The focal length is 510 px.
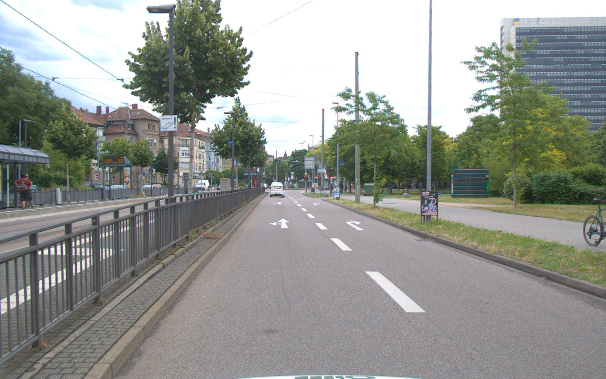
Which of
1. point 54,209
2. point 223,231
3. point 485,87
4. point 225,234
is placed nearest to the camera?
point 225,234

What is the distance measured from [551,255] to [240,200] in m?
19.6

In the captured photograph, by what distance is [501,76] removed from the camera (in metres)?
27.4

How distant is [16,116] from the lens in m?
36.6

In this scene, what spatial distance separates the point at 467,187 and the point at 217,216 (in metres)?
35.5

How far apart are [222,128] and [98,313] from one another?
95.7 ft

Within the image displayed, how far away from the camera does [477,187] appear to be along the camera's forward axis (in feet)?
155

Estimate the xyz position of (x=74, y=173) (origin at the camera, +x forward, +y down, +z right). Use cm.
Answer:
(6351, -152, -2904)

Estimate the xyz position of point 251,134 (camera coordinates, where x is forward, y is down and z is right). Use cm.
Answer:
(3336, -325, -371)

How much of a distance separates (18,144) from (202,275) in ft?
140

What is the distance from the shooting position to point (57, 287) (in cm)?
449

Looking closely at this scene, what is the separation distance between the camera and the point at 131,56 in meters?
13.2

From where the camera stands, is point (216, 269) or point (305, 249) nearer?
point (216, 269)

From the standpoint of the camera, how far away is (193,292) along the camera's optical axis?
6.84 meters

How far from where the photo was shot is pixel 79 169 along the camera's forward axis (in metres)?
63.6

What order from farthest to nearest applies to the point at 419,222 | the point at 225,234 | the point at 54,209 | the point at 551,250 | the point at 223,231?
the point at 54,209, the point at 419,222, the point at 223,231, the point at 225,234, the point at 551,250

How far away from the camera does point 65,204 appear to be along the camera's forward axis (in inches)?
1163

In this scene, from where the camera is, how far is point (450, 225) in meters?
17.3

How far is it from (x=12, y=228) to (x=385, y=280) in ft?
48.6

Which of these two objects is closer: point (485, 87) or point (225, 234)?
point (225, 234)

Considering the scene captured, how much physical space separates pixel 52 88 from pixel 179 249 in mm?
44910

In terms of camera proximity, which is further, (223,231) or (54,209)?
(54,209)

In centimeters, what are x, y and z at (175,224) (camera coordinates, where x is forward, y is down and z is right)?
(980, 69, -254)
